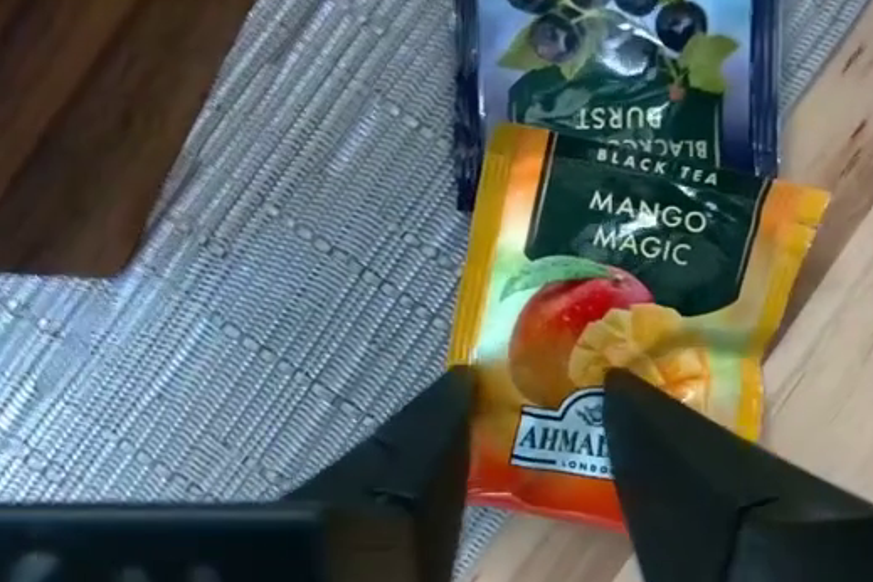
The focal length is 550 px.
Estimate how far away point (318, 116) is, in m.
0.115
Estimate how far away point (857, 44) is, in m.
0.118
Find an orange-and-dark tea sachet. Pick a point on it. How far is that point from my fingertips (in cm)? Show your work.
Where the fingertips would meet: pixel (549, 397), depth ≈ 11.0 cm
Orange-and-dark tea sachet: pixel (638, 248), depth ≈ 10.4 cm
Forward = object depth − fingertip depth = 10.4 − 11.0 = -0.6 cm
Right of the fingertips ≈ 1.7 cm
Down from the fingertips ≈ -2.9 cm
Straight-line distance = √(forward² + right² + down²) = √((-0.6)² + 1.7² + (-2.9)²) = 3.4 cm
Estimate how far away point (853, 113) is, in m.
0.118
